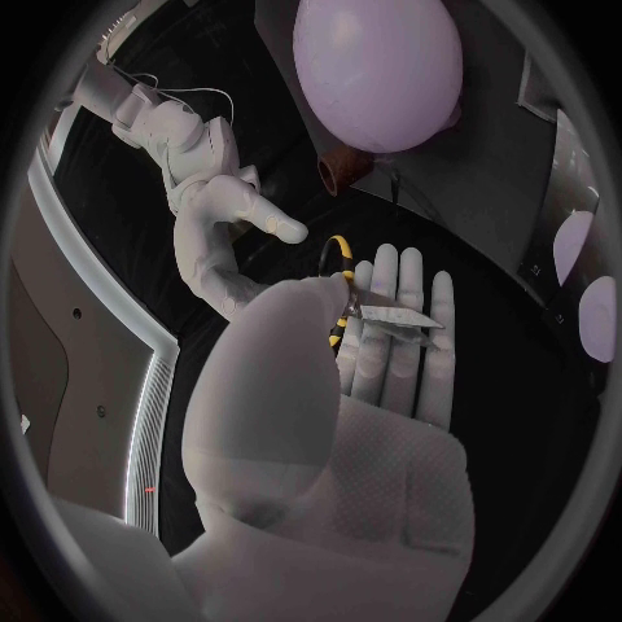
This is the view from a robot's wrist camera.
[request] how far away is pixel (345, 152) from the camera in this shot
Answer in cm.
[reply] 31.1 centimetres
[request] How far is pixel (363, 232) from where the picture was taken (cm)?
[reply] 78.6 centimetres
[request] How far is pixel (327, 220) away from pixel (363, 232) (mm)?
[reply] 319 millimetres
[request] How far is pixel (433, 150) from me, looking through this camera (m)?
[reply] 0.180 metres
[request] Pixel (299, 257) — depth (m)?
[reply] 0.975 metres
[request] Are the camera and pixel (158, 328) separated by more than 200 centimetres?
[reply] No
